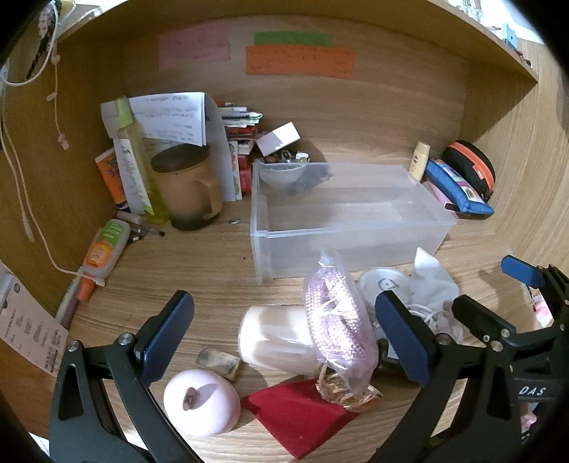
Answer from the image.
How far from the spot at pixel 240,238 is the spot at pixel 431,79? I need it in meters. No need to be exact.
I'd say 0.52 metres.
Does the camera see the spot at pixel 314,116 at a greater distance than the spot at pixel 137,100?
yes
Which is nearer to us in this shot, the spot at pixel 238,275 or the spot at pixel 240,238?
That's the spot at pixel 238,275.
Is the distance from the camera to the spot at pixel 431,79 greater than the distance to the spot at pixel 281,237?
yes
